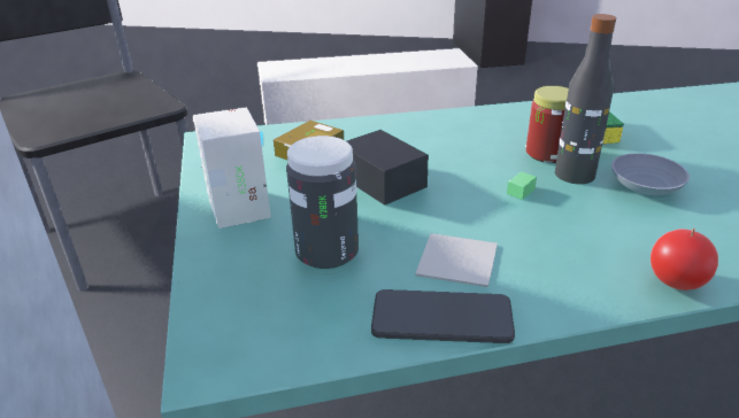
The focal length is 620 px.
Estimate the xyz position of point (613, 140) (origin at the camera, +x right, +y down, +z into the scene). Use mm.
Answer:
(397, -112, 986)

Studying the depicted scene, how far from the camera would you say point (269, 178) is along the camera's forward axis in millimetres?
909

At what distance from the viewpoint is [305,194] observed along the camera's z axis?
0.668m

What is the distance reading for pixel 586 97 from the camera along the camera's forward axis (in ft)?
2.665

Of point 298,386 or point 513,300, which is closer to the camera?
point 298,386

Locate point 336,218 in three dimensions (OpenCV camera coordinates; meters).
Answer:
(-0.037, 0.011, 0.684)

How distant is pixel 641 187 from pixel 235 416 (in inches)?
23.51

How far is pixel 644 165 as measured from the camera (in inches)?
35.44

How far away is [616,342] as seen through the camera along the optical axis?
643mm

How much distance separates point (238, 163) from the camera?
0.764 meters

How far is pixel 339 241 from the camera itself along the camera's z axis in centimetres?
70.2

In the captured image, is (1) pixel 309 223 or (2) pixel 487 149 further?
(2) pixel 487 149

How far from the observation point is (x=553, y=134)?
2.969ft

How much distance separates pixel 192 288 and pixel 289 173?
0.558ft

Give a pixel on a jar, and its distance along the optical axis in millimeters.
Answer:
[323, 201], 669 millimeters

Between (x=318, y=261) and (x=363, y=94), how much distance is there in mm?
1770

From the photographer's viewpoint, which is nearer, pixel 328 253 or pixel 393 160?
pixel 328 253

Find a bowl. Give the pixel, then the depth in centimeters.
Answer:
(649, 173), 89.2 centimeters

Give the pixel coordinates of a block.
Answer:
(521,185)

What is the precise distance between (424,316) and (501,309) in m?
0.083
